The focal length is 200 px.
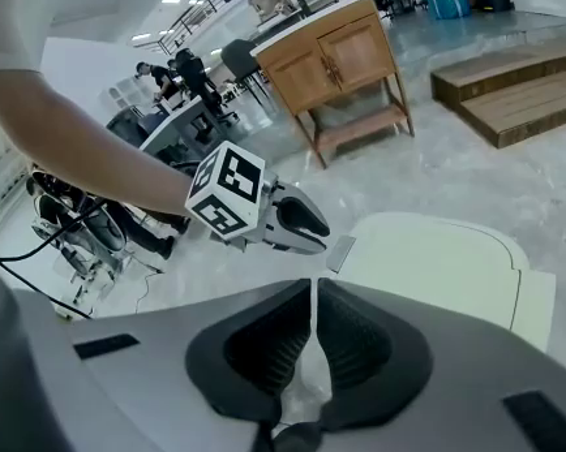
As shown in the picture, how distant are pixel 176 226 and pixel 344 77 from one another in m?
1.829

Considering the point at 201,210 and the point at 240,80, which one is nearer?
the point at 201,210

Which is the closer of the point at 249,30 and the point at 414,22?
the point at 414,22

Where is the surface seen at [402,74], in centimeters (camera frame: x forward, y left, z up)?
(87.0, -73.4, 94.2)

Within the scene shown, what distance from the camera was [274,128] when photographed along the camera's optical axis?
140.1 cm

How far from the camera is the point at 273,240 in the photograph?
0.266 m

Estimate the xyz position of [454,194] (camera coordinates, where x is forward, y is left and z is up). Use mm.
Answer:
(591, -663, 97)

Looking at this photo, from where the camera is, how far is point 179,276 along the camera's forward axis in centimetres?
146.6

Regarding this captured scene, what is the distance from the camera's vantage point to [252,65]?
182.8 cm

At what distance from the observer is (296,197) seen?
0.978 ft

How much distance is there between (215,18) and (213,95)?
5.168m

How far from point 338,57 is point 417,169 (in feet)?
2.093

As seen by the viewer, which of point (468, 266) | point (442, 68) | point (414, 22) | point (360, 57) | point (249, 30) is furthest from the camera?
point (249, 30)

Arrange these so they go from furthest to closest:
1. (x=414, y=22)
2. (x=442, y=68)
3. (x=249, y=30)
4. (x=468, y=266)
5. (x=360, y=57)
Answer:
(x=249, y=30) > (x=414, y=22) > (x=442, y=68) > (x=360, y=57) > (x=468, y=266)

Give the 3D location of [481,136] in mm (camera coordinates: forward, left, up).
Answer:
(587, -938, 392)

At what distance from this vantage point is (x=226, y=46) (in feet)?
5.364

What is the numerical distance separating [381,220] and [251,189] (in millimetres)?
216

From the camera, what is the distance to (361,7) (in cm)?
44.5

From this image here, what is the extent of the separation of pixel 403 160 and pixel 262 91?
98.07 inches

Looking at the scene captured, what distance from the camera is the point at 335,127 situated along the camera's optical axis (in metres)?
1.149

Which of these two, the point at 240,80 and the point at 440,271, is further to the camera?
the point at 240,80

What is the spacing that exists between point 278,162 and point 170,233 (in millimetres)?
1412

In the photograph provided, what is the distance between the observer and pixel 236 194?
0.212m
